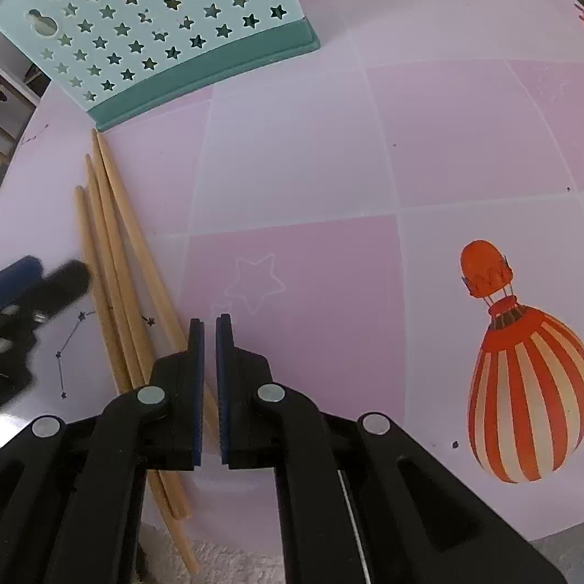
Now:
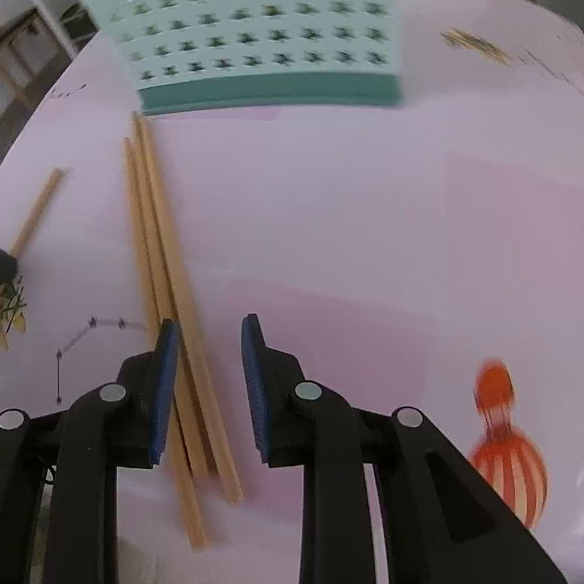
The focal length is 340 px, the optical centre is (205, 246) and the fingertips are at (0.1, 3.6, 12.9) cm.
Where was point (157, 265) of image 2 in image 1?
[119, 251]
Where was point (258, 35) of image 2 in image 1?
[168, 28]
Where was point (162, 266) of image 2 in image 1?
[128, 248]
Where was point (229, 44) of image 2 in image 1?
[147, 44]
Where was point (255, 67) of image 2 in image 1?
[177, 57]
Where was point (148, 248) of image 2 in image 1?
[110, 239]
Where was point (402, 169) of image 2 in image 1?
[329, 98]
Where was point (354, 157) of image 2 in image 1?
[282, 103]
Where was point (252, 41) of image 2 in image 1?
[165, 35]
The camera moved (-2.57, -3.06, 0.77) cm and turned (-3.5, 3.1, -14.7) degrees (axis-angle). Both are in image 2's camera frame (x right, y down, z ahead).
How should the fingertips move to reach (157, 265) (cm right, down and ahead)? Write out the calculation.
Match in image 1: (119, 251)
Lens distortion: small
Corrected for the turn = (119, 251) rotated by (3.5, -3.1, 14.7) degrees = (103, 206)
Disparity in y = 206 − 265 = -59 px
Pixels from centre = 206 − 246 = -40 px
Depth = (focal length × move down − pixels from centre × move ahead) / disparity = (340 × (-3.06) − (-40) × 0.77) / (-59) = (-1040.4 − (-30.8)) / (-59) = -1009.6 / (-59) = 17.1 cm
Right of the camera = (x − centre x) × depth / focal length = (157 − 205) × 17.1 / 340 = -2.4 cm
Down from the camera = (y − centre y) × depth / focal length = (265 − 246) × 17.1 / 340 = 1.0 cm
Offset = (right, down, depth) − fingertips = (-2.4, 1.0, 17.1) − (0.1, 3.6, 12.9) = (-2.5, -2.6, 4.2) cm
Between the fingers? no
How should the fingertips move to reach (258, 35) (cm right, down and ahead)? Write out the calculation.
Match in image 1: (168, 28)
Lens distortion: too large to triangulate
Depth ≈ 16.2 cm
Right of the camera ≈ 2.9 cm
Down from the camera ≈ -11.8 cm
Offset = (right, down, depth) − fingertips = (2.9, -11.8, 16.2) − (0.1, 3.6, 12.9) = (2.8, -15.4, 3.3) cm
Between the fingers? no
